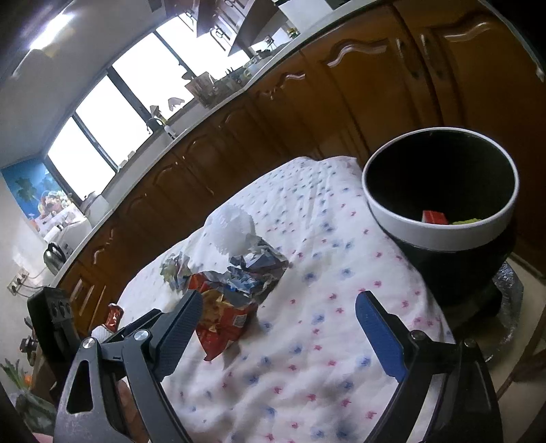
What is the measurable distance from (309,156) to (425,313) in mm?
1367

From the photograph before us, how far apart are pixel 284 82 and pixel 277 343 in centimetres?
106.4

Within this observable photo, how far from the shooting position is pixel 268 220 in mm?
339

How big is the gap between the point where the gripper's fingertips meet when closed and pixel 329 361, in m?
0.077

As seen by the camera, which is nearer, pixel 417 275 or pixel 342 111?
pixel 417 275

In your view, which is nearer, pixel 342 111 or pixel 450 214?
pixel 450 214

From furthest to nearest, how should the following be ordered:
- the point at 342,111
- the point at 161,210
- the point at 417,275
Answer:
the point at 161,210, the point at 342,111, the point at 417,275

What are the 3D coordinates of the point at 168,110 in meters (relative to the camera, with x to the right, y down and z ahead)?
(-1.083, -1.234, 1.609)

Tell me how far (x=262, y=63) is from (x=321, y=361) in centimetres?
174.8

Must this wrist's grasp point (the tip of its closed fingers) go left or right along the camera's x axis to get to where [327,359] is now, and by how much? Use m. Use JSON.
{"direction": "right", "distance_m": 0.039}

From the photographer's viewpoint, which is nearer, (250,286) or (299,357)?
(299,357)

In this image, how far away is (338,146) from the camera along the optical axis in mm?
932

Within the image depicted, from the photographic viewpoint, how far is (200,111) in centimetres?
162.6

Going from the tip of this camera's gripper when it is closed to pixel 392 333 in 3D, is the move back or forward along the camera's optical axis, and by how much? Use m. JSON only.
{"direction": "back", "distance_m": 0.059}

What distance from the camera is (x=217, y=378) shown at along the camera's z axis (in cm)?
18.3

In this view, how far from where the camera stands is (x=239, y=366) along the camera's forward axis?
0.181 m

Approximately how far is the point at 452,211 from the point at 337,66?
0.570 metres

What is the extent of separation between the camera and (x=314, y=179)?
0.343 meters

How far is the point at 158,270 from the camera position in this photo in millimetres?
516

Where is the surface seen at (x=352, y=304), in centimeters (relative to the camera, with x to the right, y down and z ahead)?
(6.5, 6.0, 16.7)

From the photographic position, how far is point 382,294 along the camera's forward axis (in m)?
0.154

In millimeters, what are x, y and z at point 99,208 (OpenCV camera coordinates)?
(-1550, -232, 1335)

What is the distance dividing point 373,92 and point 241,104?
115.0cm

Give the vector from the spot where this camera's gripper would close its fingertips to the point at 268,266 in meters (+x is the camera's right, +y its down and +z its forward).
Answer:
(-0.011, -0.001, 0.100)

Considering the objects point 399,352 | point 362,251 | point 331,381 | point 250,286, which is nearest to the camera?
point 399,352

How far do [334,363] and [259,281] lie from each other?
4.73 inches

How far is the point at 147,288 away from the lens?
47.9 centimetres
